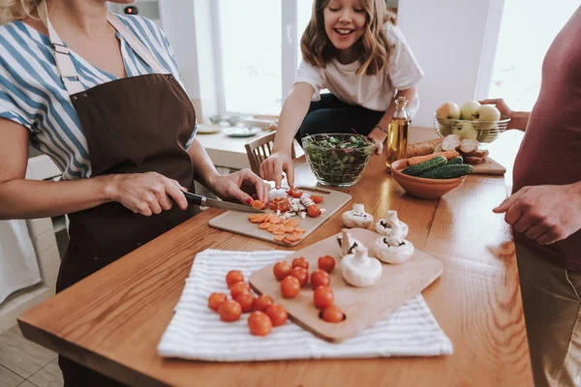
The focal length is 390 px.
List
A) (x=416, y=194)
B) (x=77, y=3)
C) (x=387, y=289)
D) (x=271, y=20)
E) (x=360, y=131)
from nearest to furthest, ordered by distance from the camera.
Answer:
(x=387, y=289) → (x=77, y=3) → (x=416, y=194) → (x=360, y=131) → (x=271, y=20)

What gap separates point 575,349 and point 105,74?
1454 millimetres

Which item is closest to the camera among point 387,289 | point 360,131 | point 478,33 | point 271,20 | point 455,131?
point 387,289

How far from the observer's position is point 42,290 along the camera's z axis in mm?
2021

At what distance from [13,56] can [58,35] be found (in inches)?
4.9

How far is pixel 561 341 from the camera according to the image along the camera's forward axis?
110 cm

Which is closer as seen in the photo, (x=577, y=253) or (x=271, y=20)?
(x=577, y=253)

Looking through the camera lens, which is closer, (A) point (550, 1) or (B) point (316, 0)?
(B) point (316, 0)

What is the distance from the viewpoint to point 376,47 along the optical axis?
1.49 meters

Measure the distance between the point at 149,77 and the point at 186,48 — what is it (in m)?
2.10

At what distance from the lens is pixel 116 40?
104cm

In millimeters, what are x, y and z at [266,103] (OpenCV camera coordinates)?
(-186, -709, 3076)

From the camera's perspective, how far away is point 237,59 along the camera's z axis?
121 inches

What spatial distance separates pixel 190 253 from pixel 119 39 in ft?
2.04

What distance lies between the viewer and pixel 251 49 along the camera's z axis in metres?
2.97

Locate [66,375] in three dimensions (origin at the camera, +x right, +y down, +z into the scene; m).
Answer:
(-0.55, 0.45, 0.96)

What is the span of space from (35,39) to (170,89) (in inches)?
12.4

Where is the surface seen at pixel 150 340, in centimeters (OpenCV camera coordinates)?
(-21, 22, 58)

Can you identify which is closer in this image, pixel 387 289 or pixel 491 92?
pixel 387 289

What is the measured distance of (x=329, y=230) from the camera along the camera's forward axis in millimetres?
931

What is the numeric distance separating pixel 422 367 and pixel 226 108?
2.94 m

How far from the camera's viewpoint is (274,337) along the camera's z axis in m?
0.58

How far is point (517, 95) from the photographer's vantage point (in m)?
2.24
